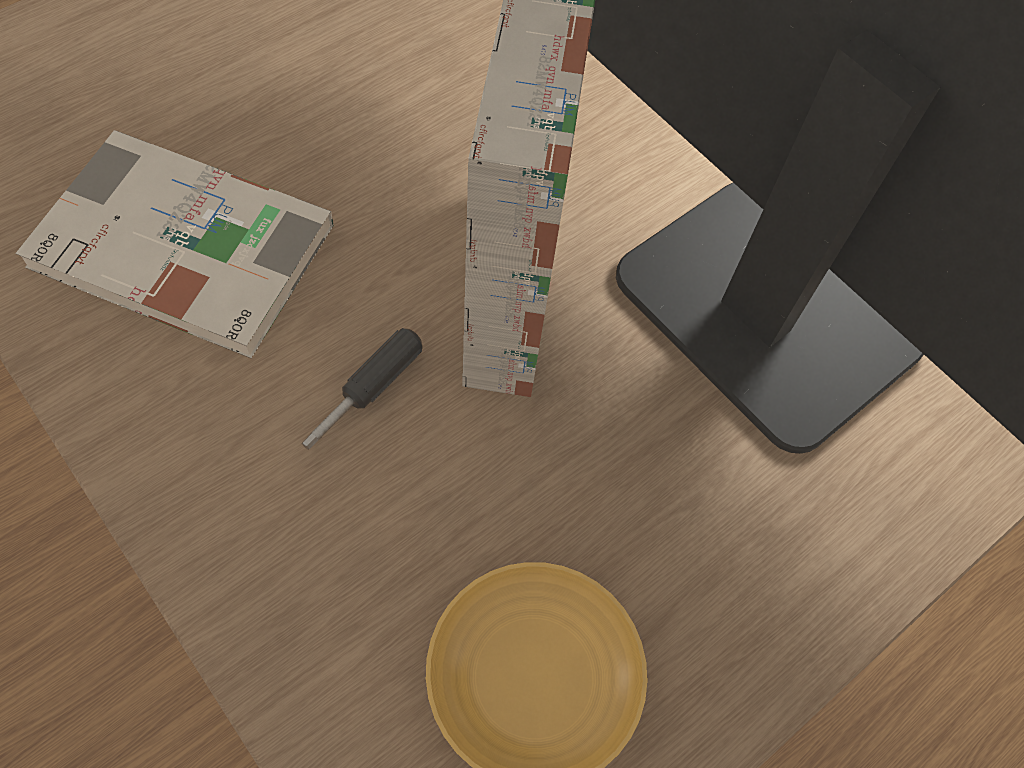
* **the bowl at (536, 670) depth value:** 0.657 m
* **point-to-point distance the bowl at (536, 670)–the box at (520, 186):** 0.326 m
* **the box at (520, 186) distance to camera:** 0.533 m
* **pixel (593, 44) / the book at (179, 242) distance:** 0.367 m
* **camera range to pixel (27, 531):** 1.457 m
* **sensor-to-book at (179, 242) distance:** 0.778 m
